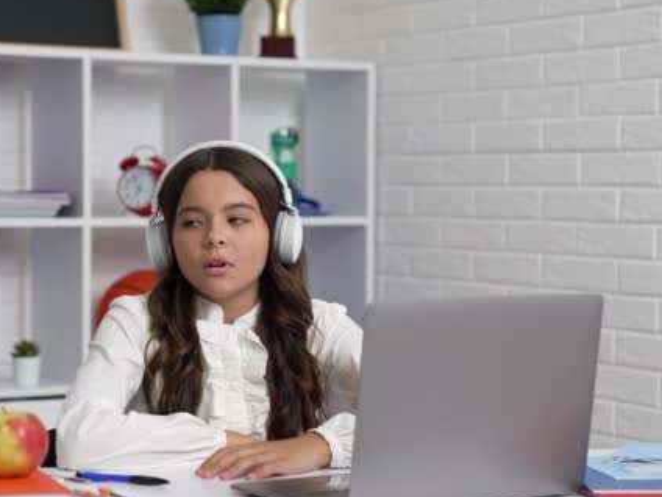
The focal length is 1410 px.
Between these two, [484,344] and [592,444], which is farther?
[592,444]

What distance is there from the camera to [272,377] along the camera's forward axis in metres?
2.35

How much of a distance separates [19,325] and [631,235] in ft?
5.87

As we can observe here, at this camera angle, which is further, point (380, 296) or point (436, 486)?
point (380, 296)

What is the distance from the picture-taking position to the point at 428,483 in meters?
1.67

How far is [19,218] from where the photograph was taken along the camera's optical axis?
3.75 m

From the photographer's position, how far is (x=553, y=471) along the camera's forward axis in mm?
1778

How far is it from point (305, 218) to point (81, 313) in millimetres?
729

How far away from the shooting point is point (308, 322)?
7.82ft

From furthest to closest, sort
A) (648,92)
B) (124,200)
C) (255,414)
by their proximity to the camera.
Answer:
(124,200) → (648,92) → (255,414)

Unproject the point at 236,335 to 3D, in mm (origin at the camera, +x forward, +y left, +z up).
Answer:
(2344, 157, -144)

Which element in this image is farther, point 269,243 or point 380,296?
point 380,296

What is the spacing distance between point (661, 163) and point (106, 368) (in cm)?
161

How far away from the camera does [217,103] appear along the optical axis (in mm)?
4046

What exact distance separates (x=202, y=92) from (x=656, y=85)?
1405 mm

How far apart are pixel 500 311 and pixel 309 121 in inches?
112

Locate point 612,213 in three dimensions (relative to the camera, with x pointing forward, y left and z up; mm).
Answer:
(3438, -683, 85)

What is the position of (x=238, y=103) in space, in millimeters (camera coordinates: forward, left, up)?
(4066, 267, 416)

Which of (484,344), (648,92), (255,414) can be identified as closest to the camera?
(484,344)

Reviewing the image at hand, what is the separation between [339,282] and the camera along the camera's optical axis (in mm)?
4313

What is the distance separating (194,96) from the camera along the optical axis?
13.7 feet

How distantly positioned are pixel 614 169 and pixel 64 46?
1.55 metres

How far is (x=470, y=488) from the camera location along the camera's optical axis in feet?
5.59
